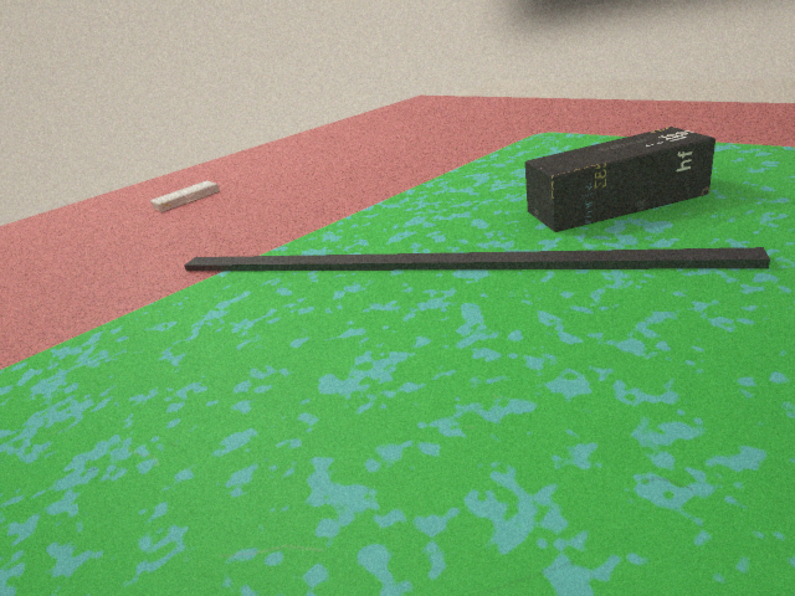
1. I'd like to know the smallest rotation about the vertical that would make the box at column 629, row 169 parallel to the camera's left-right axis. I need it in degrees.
11
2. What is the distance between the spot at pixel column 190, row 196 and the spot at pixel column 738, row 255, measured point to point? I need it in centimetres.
38.9
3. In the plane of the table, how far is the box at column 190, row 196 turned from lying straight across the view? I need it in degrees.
40
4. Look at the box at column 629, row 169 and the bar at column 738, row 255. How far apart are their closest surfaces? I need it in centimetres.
2.8
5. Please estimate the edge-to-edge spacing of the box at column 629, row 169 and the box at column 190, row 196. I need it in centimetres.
28.0
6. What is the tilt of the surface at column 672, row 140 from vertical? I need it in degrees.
89
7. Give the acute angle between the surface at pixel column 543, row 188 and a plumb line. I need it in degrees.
0
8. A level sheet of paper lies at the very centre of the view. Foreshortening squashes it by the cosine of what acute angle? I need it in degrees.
61
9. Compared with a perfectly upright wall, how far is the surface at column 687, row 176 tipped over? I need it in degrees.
0
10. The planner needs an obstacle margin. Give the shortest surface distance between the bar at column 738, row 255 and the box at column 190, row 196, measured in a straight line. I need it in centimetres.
14.1
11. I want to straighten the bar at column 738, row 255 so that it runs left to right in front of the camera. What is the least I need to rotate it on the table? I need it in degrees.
19
